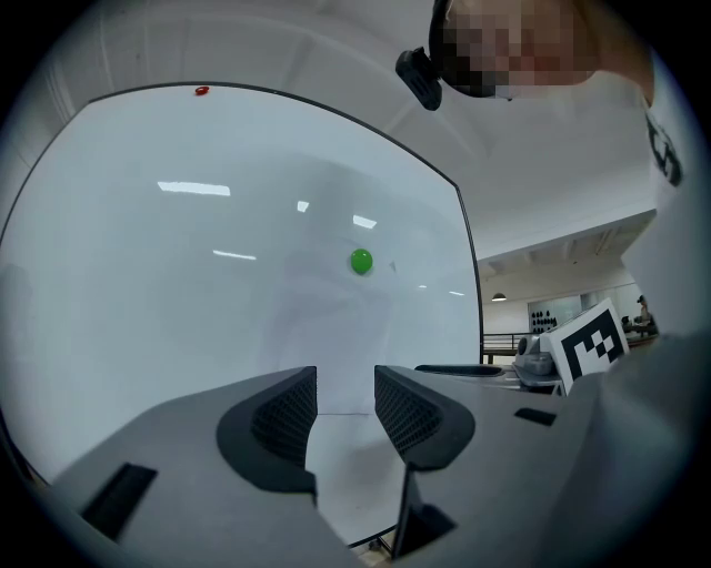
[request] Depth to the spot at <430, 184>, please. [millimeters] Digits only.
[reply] 354
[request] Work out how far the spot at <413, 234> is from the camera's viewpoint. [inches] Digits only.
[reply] 11.0
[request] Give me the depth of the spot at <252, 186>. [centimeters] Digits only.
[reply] 16.5
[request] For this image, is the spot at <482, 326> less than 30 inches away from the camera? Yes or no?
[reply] yes
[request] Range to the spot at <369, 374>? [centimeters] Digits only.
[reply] 19.3
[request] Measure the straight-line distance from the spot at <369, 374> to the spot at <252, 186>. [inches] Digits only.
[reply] 10.6
